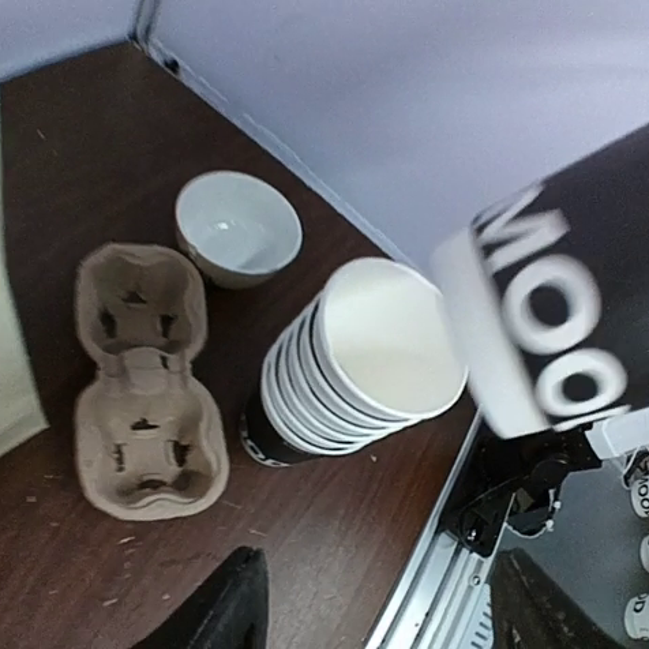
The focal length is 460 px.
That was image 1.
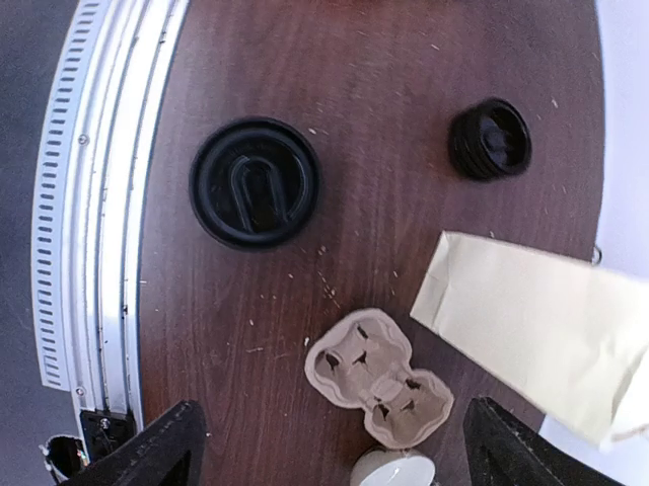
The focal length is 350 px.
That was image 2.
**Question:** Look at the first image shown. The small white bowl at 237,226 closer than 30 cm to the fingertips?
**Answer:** No

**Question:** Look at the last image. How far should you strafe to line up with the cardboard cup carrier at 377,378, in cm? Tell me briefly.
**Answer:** Estimate: 5.1 cm to the right.

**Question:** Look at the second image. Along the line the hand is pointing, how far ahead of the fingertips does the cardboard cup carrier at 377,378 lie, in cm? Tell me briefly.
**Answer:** Something like 20.3 cm.

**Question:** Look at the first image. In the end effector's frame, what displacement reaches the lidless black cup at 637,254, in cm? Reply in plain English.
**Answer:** Roughly 5.3 cm to the right, 6.7 cm up and 2.1 cm forward.

